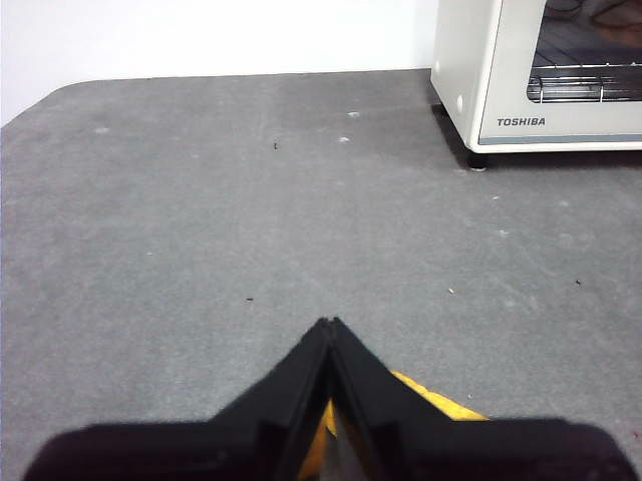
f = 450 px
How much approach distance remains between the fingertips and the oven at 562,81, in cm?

29.8 cm.

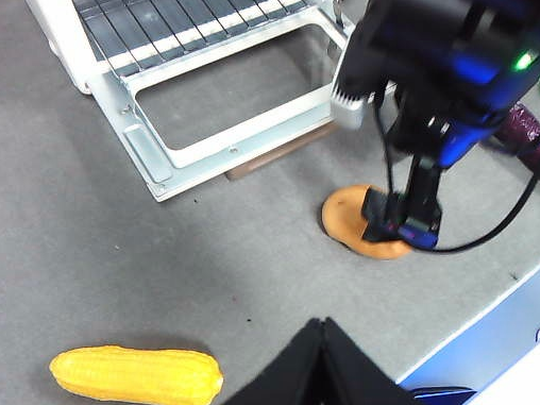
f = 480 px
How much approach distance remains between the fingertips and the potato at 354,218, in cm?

33.8 cm.

